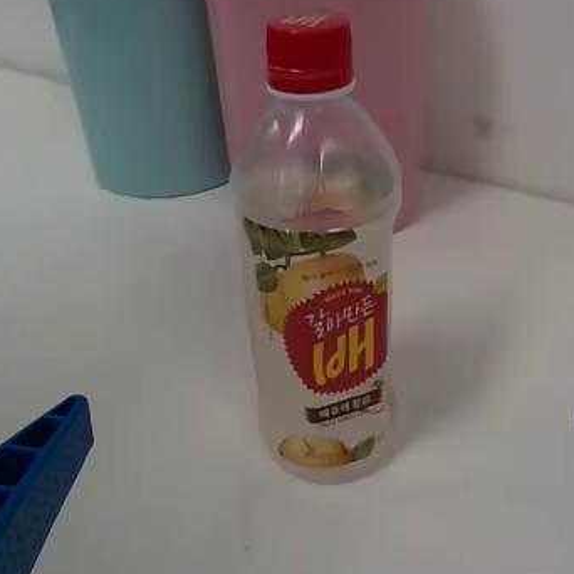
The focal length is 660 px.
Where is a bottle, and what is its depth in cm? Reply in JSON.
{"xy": [318, 200], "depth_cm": 24.0}
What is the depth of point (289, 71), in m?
0.230
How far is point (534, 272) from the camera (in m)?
0.450
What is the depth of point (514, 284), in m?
0.439
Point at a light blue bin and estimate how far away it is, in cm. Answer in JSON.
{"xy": [128, 5], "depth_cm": 47.2}
